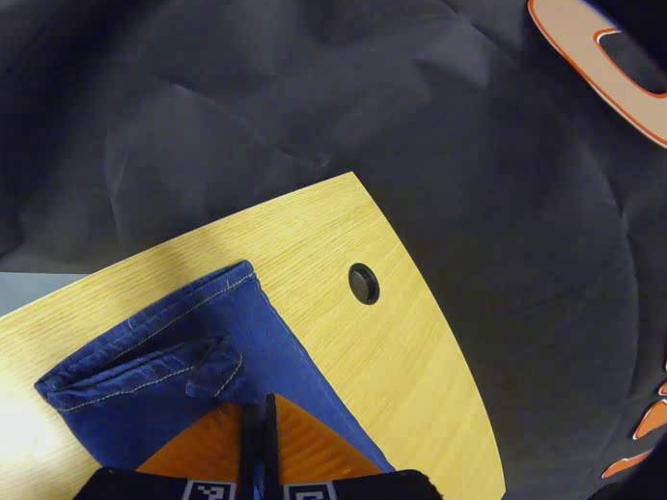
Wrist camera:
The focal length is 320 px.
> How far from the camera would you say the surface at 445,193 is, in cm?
I'd say 42.2 centimetres.
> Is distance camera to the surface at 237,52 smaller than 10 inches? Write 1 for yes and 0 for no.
0
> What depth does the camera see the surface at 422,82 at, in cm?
Roughly 34.6 centimetres from the viewpoint.
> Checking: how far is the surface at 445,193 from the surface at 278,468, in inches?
About 16.8 inches, straight-line.
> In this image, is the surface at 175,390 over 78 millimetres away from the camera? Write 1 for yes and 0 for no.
1
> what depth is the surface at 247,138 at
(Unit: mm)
Its depth is about 461 millimetres.
